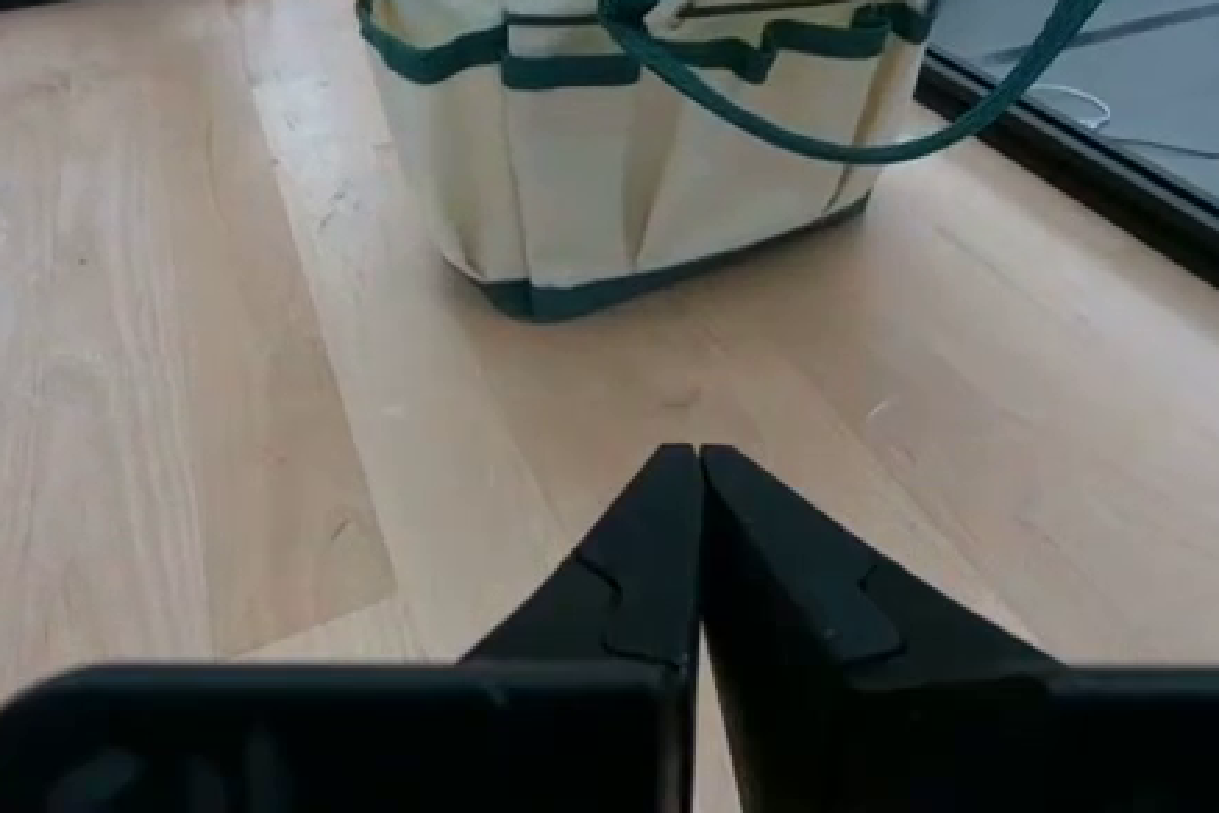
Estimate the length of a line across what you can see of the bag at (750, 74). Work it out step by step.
Physical size ≈ 18.0 cm
Endpoints: (373, 68), (1032, 80)
Size in pixels = √((1032 - 373)² + (80 - 68)²) = 659 px
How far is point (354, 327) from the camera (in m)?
0.32
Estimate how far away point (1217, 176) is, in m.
1.96
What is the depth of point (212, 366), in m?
0.31
